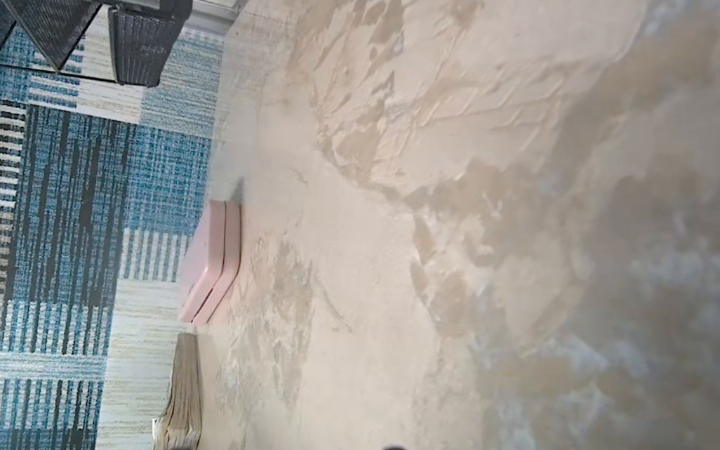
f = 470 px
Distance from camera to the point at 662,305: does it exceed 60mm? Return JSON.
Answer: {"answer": true}
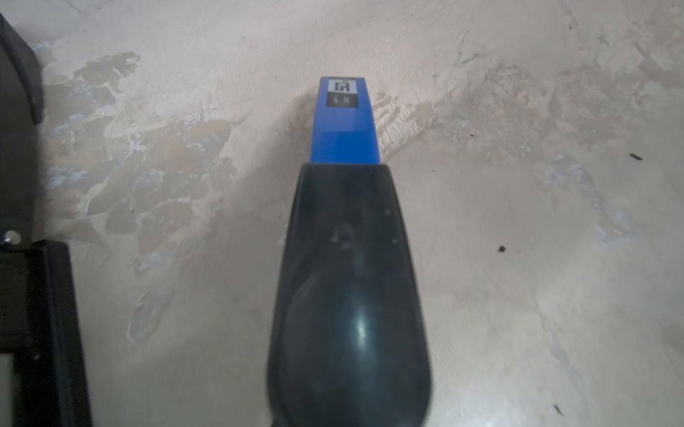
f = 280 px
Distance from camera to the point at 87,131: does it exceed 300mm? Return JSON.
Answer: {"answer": false}
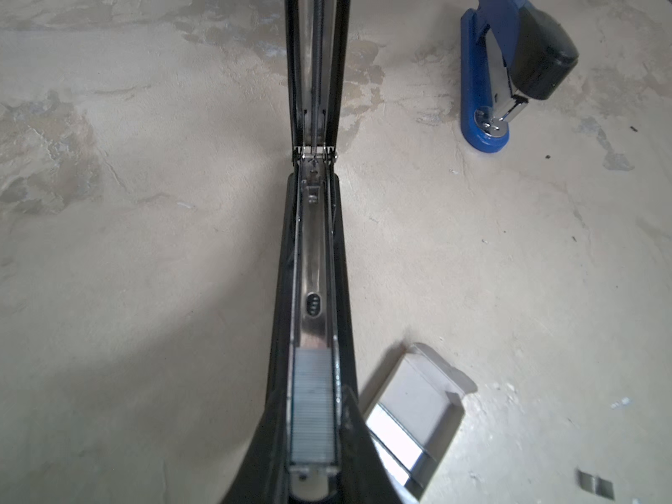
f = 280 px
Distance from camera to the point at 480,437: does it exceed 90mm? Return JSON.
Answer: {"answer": true}
